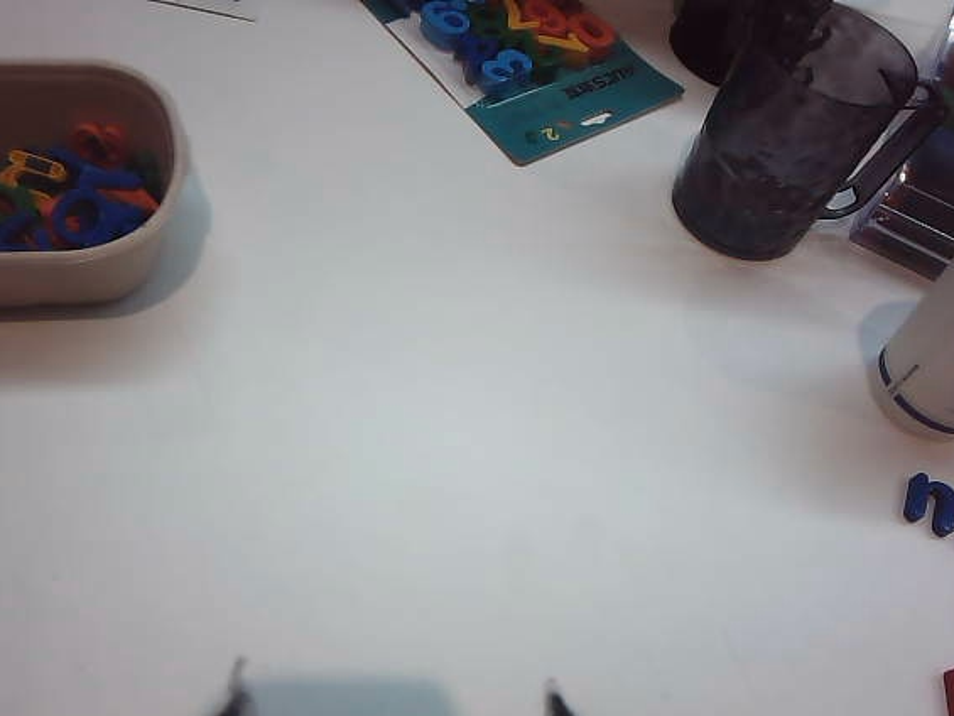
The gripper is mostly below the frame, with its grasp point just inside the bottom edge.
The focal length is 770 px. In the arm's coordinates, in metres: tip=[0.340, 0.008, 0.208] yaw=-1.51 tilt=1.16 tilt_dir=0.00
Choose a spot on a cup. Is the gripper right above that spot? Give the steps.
Cup: pixel (937, 345)
Spot straight below the gripper: below the picture
Offset right in the picture ≈ 0.221 m
Offset up in the picture ≈ 0.185 m
Picture right, in the arm's axes = (cos(yaw), sin(yaw)) = (cos(-1.51), sin(-1.51)) = (0.061, -0.998)
Picture up, in the arm's axes = (-sin(yaw), cos(yaw)) = (0.998, 0.061)
Move = offset right × picture right + offset up × picture up = 0.221 × (0.061, -0.998) + 0.185 × (0.998, 0.061) = (0.198, -0.209) m
Goal = tip + move = (0.340, 0.008) + (0.198, -0.209) = (0.538, -0.201) m
Distance to move = √(0.198² + (-0.209)²) = 0.288 m
Lined up (within 0.02 m)? 0.288 ≥ 0.02, so no
